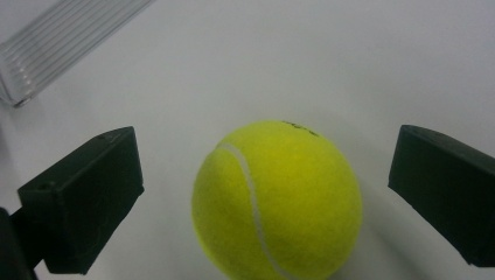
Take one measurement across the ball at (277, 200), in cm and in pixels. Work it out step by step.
True size ≈ 5.9 cm
Opposite edges: (192, 200), (360, 200)
Apparent size = 360 − 192 = 168 px
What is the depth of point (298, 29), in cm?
17.9
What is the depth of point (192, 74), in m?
0.186
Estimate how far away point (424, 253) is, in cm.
11.3
